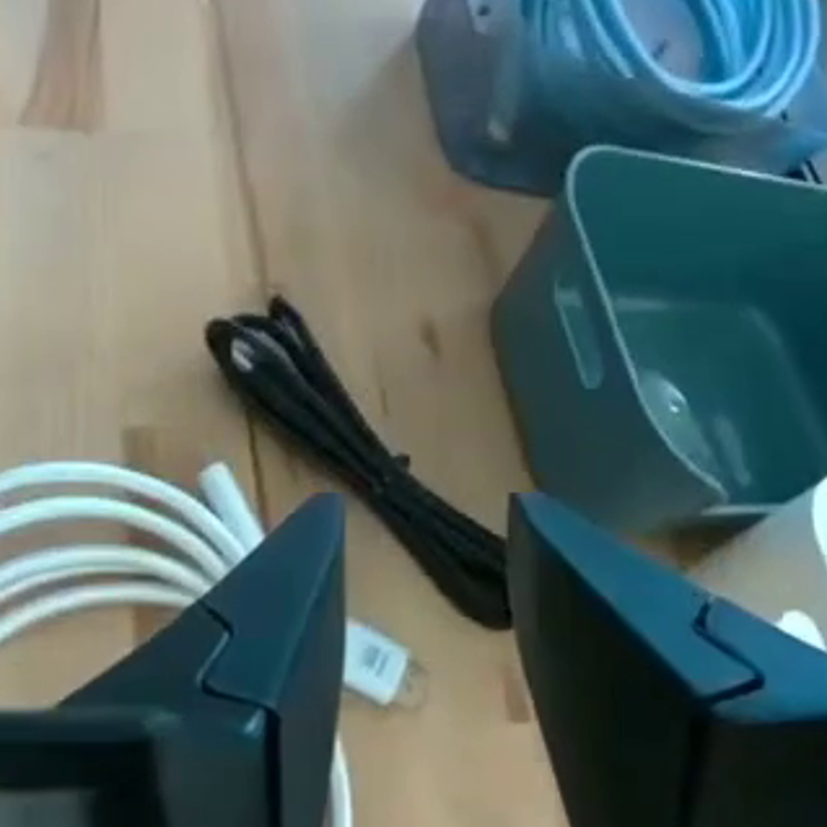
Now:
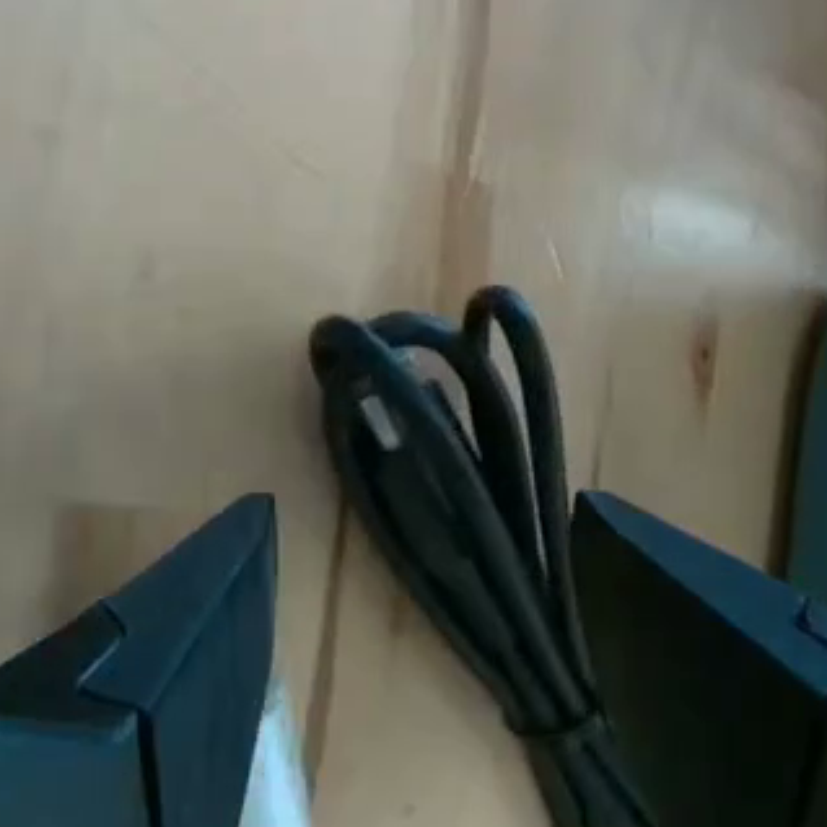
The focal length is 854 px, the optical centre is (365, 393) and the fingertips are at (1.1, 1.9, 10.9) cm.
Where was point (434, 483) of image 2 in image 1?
[277, 379]
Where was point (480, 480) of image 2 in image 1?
[303, 380]
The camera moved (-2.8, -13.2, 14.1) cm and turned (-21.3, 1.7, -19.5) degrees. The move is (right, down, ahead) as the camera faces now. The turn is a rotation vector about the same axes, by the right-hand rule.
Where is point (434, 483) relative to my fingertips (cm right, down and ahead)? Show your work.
Match in image 1: (277, 379)
Lens distortion: small
Without the rotation = (277, 379) rotated by (21.3, -1.7, 19.5) degrees = (311, 13)
Shift in y = 13 - 483 = -470 px
Pixels from centre = 13 - 393 = -380 px
Depth = (focal length * move down - pixels from centre * move ahead) / shift = (854 * (-13.2) - (-380) * 14.1) / (-470) = (-11272.8 - (-5358)) / (-470) = -5914.8 / (-470) = 12.6 cm
Right of the camera = (x - centre x) * depth / focal length = (434 - 365) * 12.6 / 854 = 1.0 cm
Down from the camera = (y - centre y) * depth / focal length = (483 - 393) * 12.6 / 854 = 1.3 cm
Offset = (right, down, depth) - fingertips = (1.0, 1.3, 12.6) - (1.1, 1.9, 10.9) = (-0.1, -0.6, 1.7) cm
Is that point where the fingertips would close? no
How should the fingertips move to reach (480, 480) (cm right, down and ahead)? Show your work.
Match in image 1: (303, 380)
Lens distortion: small
Without the rotation = (303, 380) rotated by (21.3, -1.7, 19.5) degrees = (337, 24)
Shift in y = 24 - 480 = -456 px
Pixels from centre = 24 - 393 = -369 px
Depth = (focal length * move down - pixels from centre * move ahead) / shift = (854 * (-13.2) - (-369) * 14.1) / (-456) = (-11272.8 - (-5202.9)) / (-456) = -6069.9 / (-456) = 13.3 cm
Right of the camera = (x - centre x) * depth / focal length = (480 - 365) * 13.3 / 854 = 1.8 cm
Down from the camera = (y - centre y) * depth / focal length = (480 - 393) * 13.3 / 854 = 1.4 cm
Offset = (right, down, depth) - fingertips = (1.8, 1.4, 13.3) - (1.1, 1.9, 10.9) = (0.7, -0.5, 2.4) cm
Is that point where the fingertips would close? no
